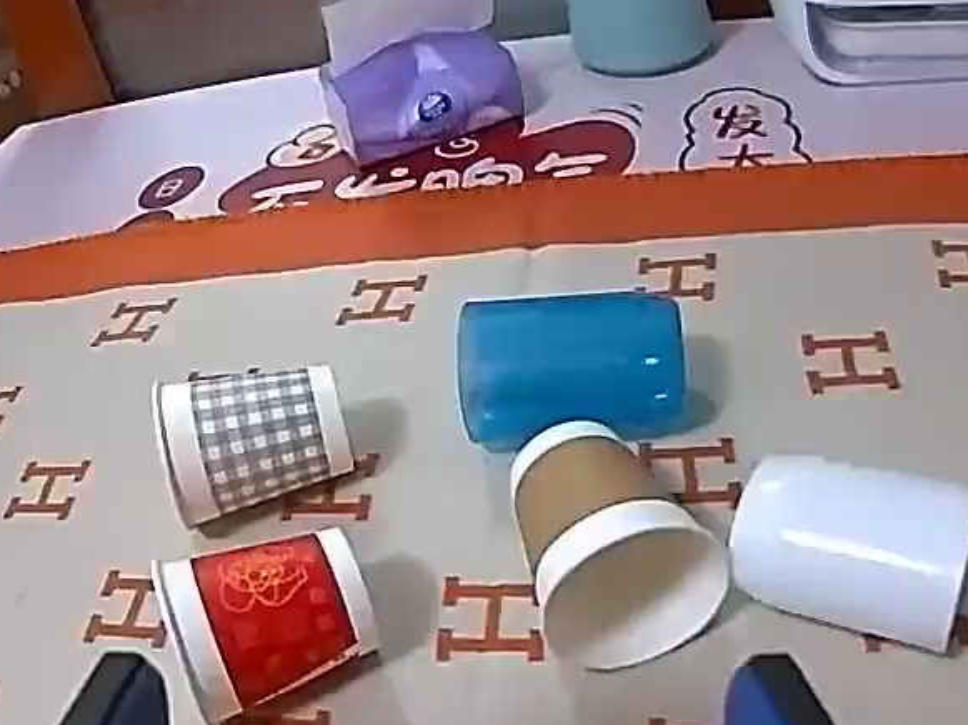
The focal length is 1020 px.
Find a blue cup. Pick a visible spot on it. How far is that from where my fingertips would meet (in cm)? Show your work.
Where the fingertips would meet: pixel (453, 680), depth ~ 12.9 cm
Blue cup: pixel (575, 355), depth ~ 45.3 cm
Forward = object depth - fingertip depth = 45.3 - 12.9 = 32.4 cm
Right of the fingertips ~ 5.7 cm
Down from the fingertips ~ -5.6 cm
Distance = sqrt(forward**2 + right**2 + down**2) = sqrt(32.4**2 + 5.7**2 + (-5.6)**2) = 33.4 cm
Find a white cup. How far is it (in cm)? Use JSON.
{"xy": [835, 544], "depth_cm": 34.9}
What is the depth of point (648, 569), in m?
0.381
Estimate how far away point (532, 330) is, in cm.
46.0
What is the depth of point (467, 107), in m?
0.726
